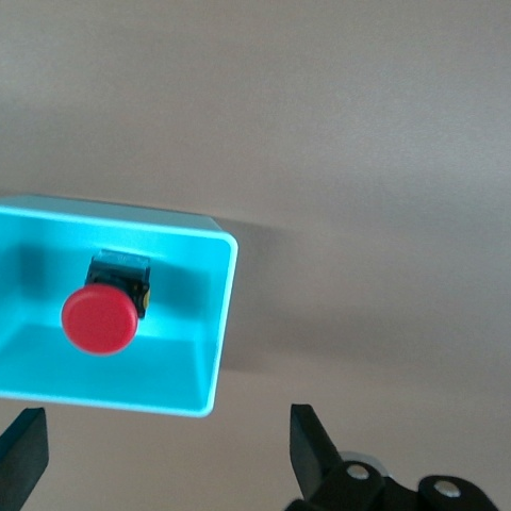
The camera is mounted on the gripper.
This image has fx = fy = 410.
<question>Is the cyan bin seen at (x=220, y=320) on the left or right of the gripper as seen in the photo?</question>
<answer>right</answer>
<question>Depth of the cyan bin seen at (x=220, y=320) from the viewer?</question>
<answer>21.7 cm</answer>
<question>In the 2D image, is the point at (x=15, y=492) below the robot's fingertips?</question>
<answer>yes</answer>
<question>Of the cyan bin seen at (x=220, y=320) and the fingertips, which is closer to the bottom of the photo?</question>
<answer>the fingertips</answer>
